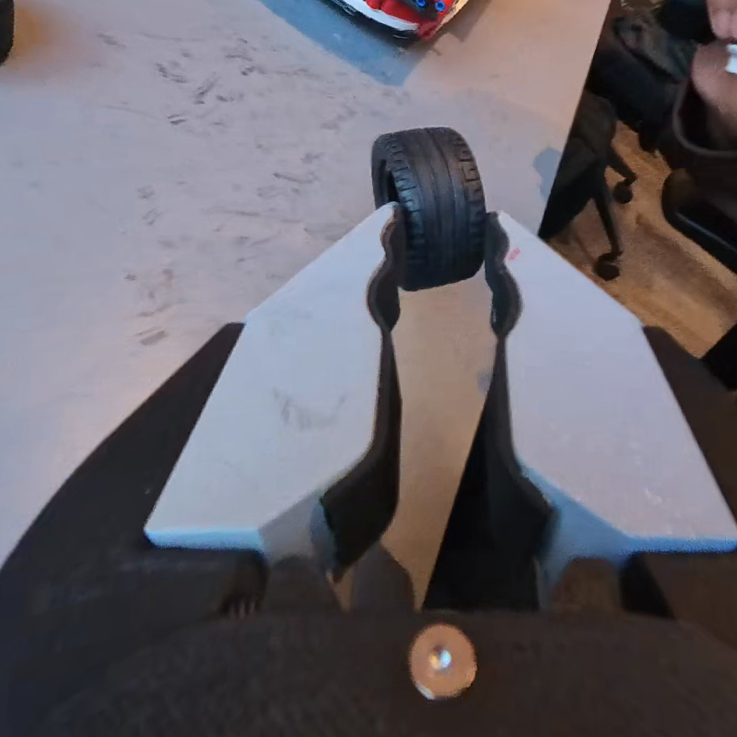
[INFO] the point at (443, 331) camera distance: 213 millimetres.
[INFO] closer to viewer the point at (730, 309) vs the point at (181, 528): The point at (181, 528).
[INFO] closer one (the point at (331, 541), the point at (424, 209)): The point at (331, 541).
[INFO] proximity winner the point at (686, 434) vs the point at (630, 252): The point at (686, 434).
